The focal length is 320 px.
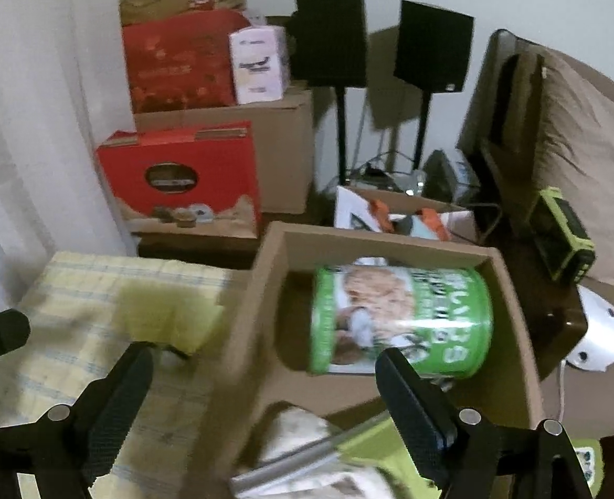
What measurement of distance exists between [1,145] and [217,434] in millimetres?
471

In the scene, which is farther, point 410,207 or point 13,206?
point 410,207

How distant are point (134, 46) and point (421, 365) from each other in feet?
2.346

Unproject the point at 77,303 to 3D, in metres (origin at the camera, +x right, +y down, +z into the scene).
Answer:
(-0.291, 0.068, 0.333)

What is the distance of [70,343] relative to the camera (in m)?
0.289

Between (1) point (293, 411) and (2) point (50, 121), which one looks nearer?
(1) point (293, 411)

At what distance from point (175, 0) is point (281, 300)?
1.940 ft

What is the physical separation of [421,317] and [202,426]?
167 millimetres

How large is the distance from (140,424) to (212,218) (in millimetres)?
486

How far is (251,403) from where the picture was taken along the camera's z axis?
243 millimetres

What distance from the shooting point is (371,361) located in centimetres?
22.8

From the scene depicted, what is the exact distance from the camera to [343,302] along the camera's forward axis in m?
0.230

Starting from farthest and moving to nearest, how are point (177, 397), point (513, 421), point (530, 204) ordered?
1. point (530, 204)
2. point (177, 397)
3. point (513, 421)

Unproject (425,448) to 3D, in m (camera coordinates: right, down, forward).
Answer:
(0.033, 0.051, 0.069)

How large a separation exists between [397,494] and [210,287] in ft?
0.957

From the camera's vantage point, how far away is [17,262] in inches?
13.35

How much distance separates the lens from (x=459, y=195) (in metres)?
0.783

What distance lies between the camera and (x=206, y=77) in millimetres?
551

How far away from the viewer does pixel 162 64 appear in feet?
1.721

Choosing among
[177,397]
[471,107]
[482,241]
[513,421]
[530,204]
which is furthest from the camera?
[471,107]

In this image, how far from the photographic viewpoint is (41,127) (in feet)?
1.153

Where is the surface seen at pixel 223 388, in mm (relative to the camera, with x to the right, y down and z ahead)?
(-51, 88, 186)

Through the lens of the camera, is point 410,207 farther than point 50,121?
Yes
